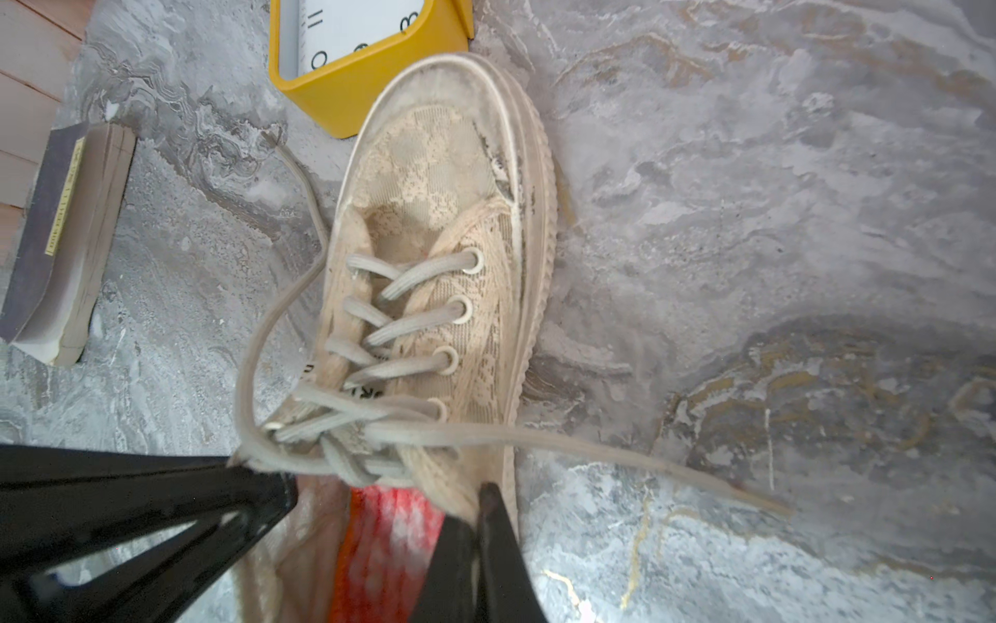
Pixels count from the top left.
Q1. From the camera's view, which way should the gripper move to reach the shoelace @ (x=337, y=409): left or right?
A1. Left.

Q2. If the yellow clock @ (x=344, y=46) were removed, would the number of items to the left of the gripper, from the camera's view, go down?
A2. Yes.

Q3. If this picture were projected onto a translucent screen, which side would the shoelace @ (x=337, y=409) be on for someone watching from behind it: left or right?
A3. Right.

